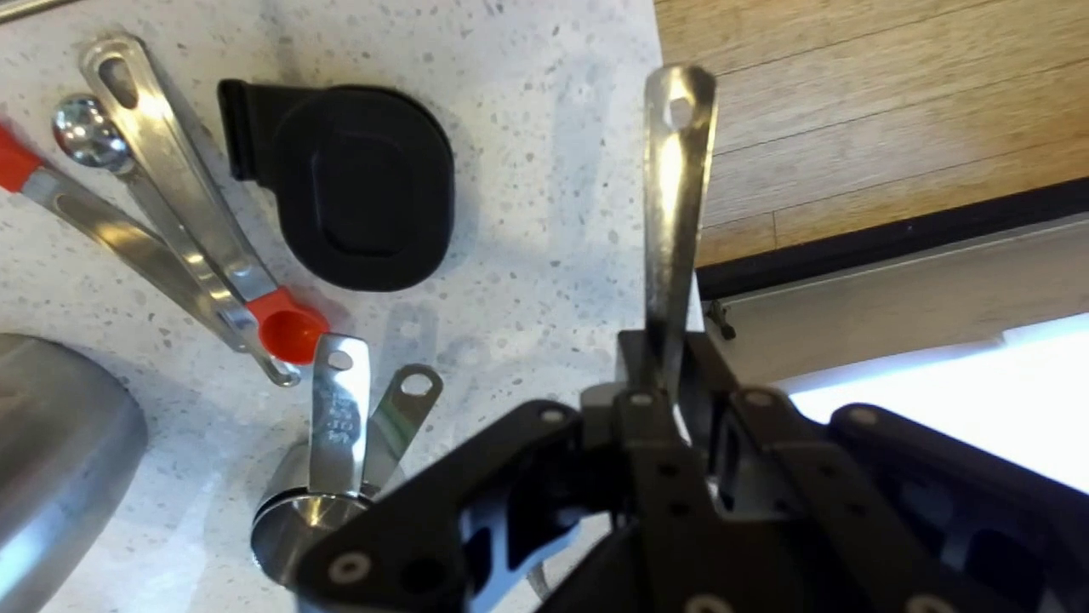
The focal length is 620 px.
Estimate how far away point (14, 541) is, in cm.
18.7
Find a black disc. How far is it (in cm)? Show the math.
Pixel: (366, 188)
Endpoints: (331, 283), (338, 85)
Size in pixels = sqrt((338 - 331)**2 + (283 - 85)**2) = 198 px
True size ~ 6.2 cm
Distance from the camera = focal length * true size / size in pixels = 620 * 6.2 / 198 = 19.4 cm
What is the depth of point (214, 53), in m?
0.180
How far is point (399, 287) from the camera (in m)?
0.204
